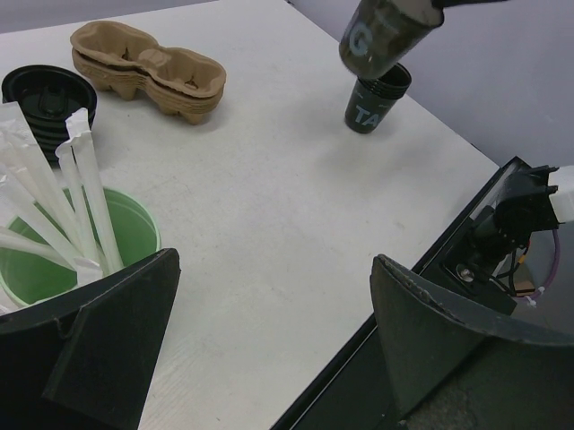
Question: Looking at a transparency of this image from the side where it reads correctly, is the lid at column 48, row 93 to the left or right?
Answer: Left.

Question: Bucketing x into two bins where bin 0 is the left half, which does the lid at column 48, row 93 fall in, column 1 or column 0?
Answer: Column 0.

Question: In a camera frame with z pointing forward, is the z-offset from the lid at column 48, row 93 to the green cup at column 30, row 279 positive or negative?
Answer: Negative.

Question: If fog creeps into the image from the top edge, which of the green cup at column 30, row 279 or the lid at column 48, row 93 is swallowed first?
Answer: The lid.

